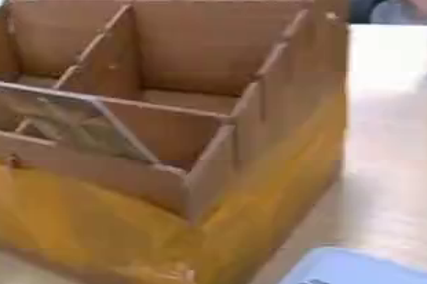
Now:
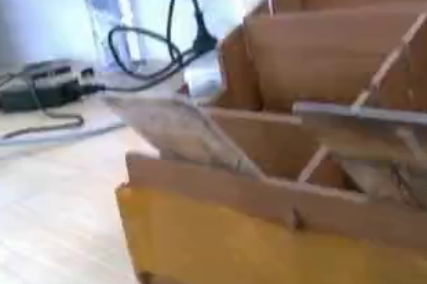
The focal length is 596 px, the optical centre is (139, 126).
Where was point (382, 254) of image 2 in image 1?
[63, 181]
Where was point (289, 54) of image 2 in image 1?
[40, 31]
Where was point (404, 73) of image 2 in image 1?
[108, 51]
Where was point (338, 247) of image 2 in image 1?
[39, 178]
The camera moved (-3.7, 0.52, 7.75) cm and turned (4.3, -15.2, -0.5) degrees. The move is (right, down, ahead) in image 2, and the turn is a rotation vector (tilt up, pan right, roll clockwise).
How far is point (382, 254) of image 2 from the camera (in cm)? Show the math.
Same point in image 1: (63, 181)
Lens distortion: small
Without the rotation = (63, 181) rotated by (-4.3, 15.2, 0.5) degrees = (221, 227)
Disparity in x = 221 - 382 = -161 px
Pixels from centre = 221 - 139 = 82 px
Depth = (focal length * move right - pixels from centre * move ahead) / disparity = (596 * (-3.7) - 82 * 7.75) / (-161) = (-2205.2 - 635.5) / (-161) = -2840.7 / (-161) = 17.6 cm
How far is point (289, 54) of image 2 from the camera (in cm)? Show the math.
Same point in image 1: (40, 31)
Lens distortion: small
Without the rotation = (40, 31) rotated by (-4.3, 15.2, 0.5) degrees = (200, 77)
Disparity in x = 200 - 289 = -89 px
Pixels from centre = 200 - 139 = 61 px
Depth = (focal length * move right - pixels from centre * move ahead) / disparity = (596 * (-3.7) - 61 * 7.75) / (-89) = (-2205.2 - 472.75) / (-89) = -2677.95 / (-89) = 30.1 cm
